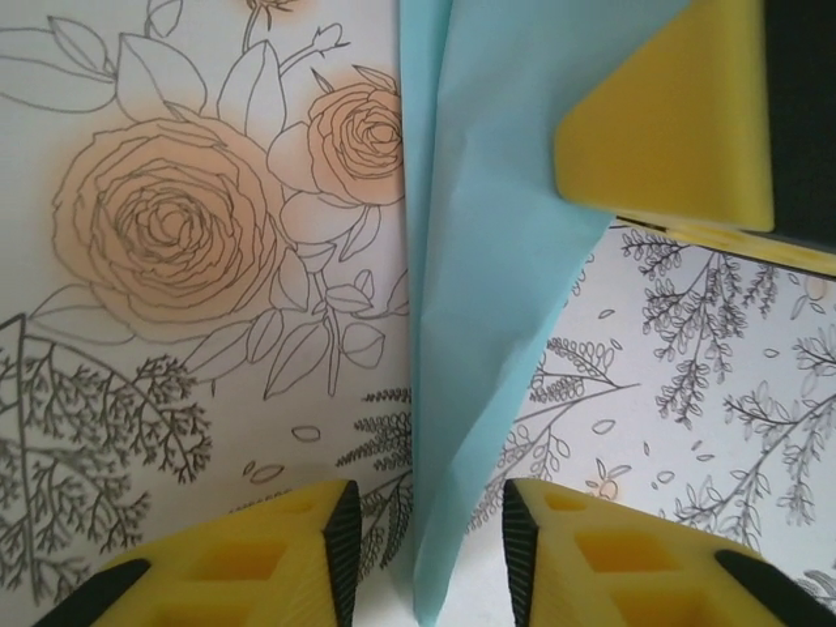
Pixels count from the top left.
Operator: what sideways move puts the gripper in line with the large orange rose at (166,205), in centimetres?
Robot: Probably 4.9 centimetres to the left.
Operator: Looking at this frame, how far are the fingertips from the blue paper at (510,247), in centimetres?
Robot: My estimate: 5.1 centimetres.
Operator: How far does the hand have to reach forward to get level with the large orange rose at (166,205), in centimetres?
Robot: Close to 2.3 centimetres.
Operator: Say whether I should move up or down, in my camera's view, to point at the large orange rose at (166,205).
Robot: Should be up.
